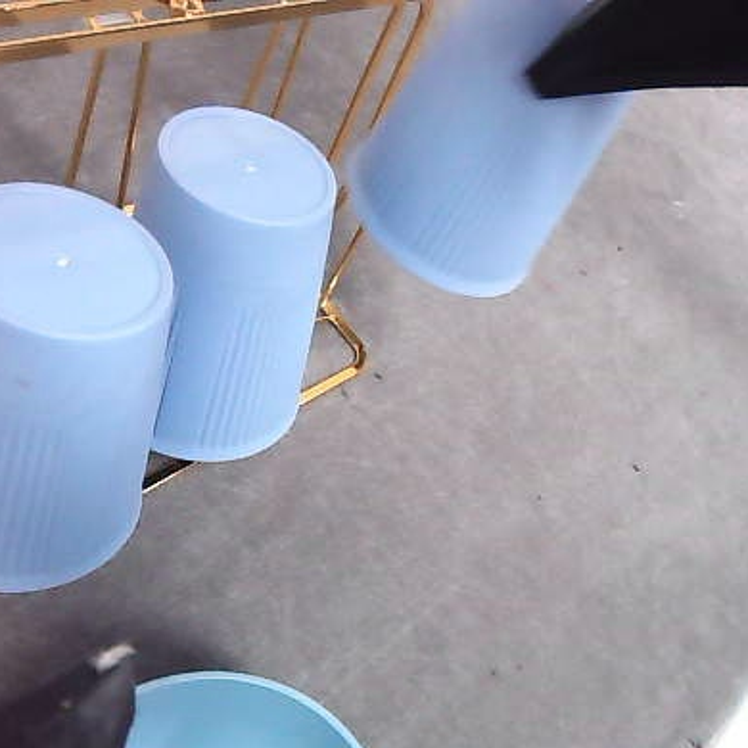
The distance between the lens and the placed cup at (8, 465) is 9.5 inches.
In the left-right direction, the placed cup at (8, 465) is displaced from the claw by 4.9 inches left.
